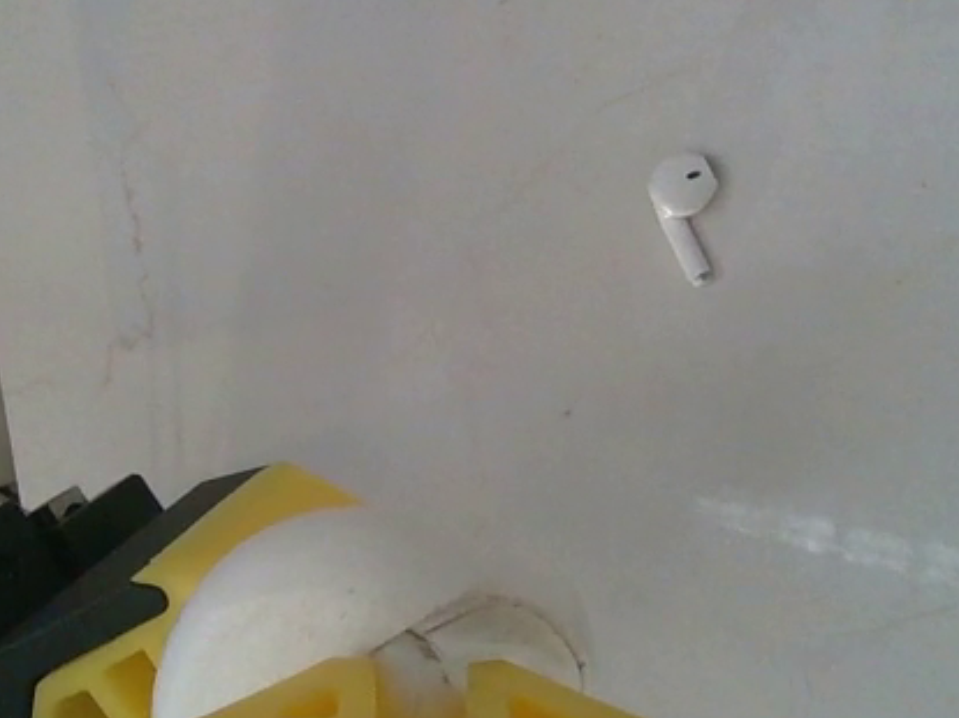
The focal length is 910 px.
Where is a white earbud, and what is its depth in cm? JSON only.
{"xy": [682, 186], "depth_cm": 22.7}
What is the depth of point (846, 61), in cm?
20.2
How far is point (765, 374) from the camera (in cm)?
23.1
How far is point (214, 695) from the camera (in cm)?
9.9
